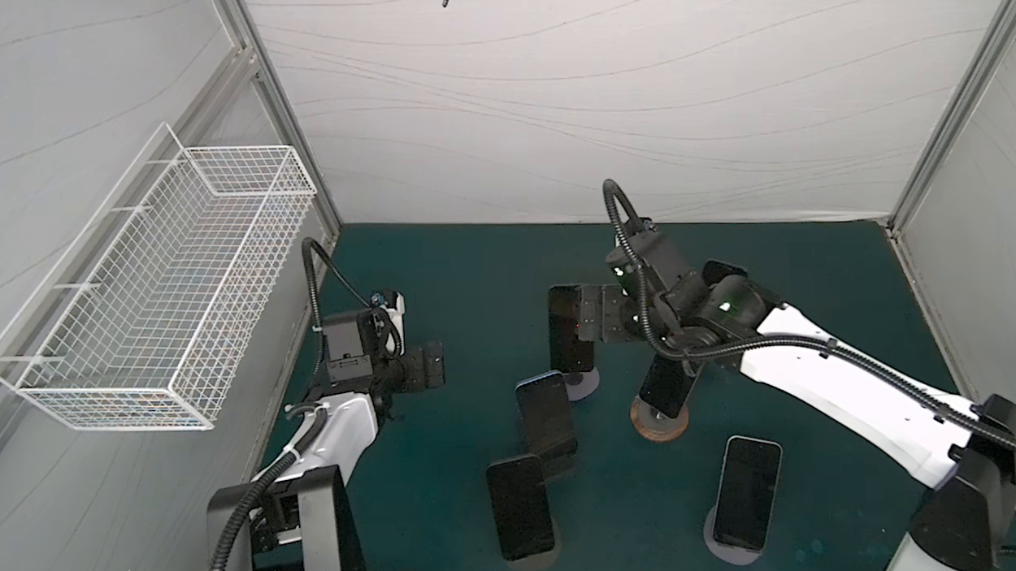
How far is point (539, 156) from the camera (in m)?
1.137
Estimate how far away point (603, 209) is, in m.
0.572
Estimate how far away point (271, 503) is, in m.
0.469
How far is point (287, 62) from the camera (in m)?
0.990
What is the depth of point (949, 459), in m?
0.446
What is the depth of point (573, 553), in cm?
82.8
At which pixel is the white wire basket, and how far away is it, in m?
(157, 308), 0.704 m
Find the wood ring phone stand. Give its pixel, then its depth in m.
(653, 425), 0.950 m
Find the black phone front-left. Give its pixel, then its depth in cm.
(523, 510), 77.6 cm
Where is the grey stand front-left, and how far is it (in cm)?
(532, 564), 80.7 cm
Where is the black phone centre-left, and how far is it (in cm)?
(544, 408), 82.2 cm
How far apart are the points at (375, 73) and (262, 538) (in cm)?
78.1
